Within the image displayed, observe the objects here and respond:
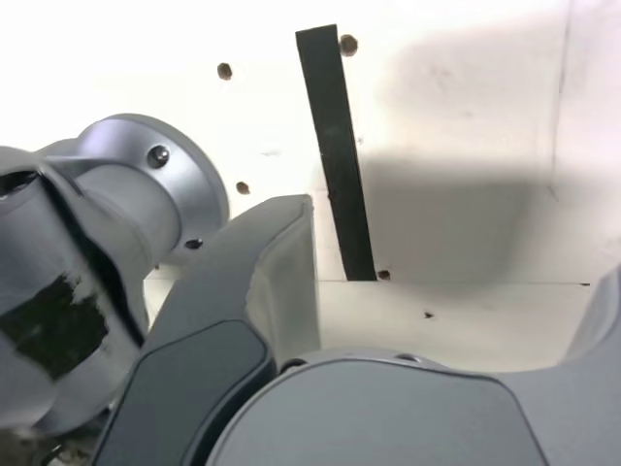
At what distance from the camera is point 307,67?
182mm

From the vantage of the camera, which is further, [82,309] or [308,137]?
[308,137]

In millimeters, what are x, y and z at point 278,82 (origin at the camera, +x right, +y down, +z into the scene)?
(-14, -76, 189)

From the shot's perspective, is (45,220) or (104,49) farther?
(104,49)

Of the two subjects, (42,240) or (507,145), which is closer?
(42,240)

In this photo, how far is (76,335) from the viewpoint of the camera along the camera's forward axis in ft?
0.533

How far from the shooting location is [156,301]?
1.031 feet

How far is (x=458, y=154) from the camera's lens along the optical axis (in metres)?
0.188

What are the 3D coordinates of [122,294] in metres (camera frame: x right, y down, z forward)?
(-0.089, 0.029, 0.182)

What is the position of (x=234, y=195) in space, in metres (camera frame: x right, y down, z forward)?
(-0.045, -0.023, 0.234)

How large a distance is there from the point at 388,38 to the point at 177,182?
5.30 inches

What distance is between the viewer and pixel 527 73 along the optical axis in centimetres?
16.2

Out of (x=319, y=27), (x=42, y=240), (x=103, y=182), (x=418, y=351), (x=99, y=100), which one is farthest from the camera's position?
(x=418, y=351)

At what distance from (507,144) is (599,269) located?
9.1 centimetres

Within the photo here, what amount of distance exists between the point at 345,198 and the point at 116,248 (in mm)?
121

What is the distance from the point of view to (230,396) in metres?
0.063

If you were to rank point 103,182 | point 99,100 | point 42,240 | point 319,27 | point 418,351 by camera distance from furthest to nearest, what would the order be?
1. point 418,351
2. point 99,100
3. point 103,182
4. point 319,27
5. point 42,240

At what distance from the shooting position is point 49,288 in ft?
0.491

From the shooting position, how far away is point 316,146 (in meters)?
0.203

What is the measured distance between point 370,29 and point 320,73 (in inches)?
1.16

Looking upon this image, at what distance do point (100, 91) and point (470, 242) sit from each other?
0.749 feet

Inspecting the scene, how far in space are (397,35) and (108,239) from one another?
15.9 centimetres

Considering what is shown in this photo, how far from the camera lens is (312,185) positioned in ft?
0.713
